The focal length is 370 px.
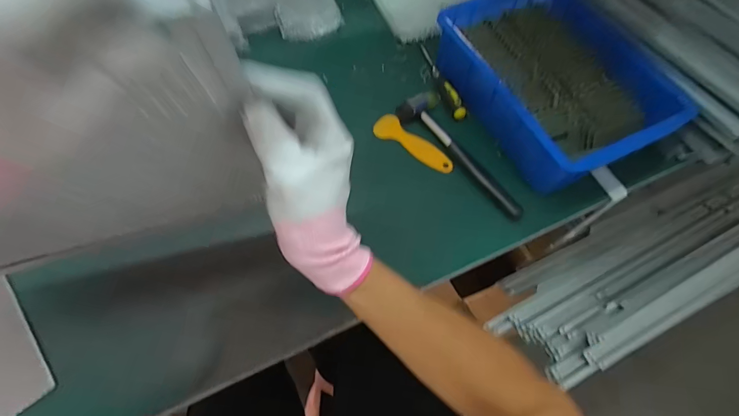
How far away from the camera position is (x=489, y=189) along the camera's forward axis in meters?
0.499

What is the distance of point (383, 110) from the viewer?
552 mm

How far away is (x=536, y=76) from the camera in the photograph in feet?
1.682

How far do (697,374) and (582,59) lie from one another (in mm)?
932

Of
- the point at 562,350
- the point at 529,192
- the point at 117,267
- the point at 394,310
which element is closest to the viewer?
the point at 394,310

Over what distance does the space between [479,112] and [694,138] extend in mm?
288

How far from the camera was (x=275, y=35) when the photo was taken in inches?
23.12

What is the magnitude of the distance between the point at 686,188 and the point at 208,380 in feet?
2.777

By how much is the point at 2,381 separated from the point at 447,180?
0.830 metres

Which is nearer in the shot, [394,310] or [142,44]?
[142,44]

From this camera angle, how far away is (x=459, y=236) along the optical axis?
0.519 metres

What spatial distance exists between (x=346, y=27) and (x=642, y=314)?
0.634 meters

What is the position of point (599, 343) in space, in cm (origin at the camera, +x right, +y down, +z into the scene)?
(33.1, 19.5, 53.5)

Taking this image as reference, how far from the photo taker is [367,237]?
21.99 inches

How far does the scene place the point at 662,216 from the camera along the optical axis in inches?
25.96

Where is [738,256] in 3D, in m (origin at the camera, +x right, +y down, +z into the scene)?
(0.596, 0.079, 0.601)

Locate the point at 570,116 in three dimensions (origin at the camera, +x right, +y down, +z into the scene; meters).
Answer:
(0.266, -0.121, 0.492)

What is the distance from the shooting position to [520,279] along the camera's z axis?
2.051 feet

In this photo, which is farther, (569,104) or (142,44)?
(569,104)

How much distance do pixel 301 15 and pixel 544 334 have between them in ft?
2.048

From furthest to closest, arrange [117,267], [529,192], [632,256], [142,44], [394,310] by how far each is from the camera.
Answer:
[632,256]
[529,192]
[117,267]
[394,310]
[142,44]

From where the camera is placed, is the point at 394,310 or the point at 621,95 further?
the point at 621,95

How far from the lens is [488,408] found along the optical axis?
296 millimetres
